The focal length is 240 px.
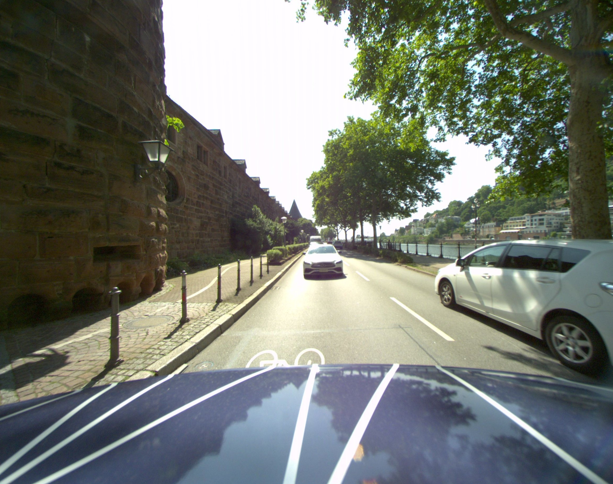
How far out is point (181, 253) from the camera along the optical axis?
1381 cm

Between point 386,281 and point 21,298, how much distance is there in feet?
34.4

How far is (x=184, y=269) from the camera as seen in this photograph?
11.4 meters

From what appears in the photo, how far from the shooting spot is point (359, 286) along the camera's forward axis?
30.0 feet

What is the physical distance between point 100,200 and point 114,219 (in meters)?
0.44

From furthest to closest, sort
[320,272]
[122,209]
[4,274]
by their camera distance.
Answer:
[320,272], [122,209], [4,274]

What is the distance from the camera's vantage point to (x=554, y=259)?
10.3 ft

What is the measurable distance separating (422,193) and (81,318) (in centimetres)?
3292

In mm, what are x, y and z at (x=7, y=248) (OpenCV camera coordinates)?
(-4597, 110, 3878)

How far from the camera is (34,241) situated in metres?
4.13

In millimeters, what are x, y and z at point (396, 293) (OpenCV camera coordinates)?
(3060, 1745, 7955)

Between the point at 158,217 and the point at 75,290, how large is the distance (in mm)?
2877

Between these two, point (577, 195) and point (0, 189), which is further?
point (577, 195)

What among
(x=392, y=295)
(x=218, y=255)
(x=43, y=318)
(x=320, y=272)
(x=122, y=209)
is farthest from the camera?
(x=218, y=255)

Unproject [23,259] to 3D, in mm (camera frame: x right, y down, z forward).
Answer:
(-4511, 281, 4016)

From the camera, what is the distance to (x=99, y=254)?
16.2 feet

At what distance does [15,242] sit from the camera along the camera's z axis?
3961 millimetres

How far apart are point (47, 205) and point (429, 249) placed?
912 inches

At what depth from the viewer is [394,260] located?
1809 centimetres

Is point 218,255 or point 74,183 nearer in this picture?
point 74,183

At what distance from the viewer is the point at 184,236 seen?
14089 mm

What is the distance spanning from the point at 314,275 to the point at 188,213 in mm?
8882

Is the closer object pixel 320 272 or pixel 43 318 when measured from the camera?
pixel 43 318
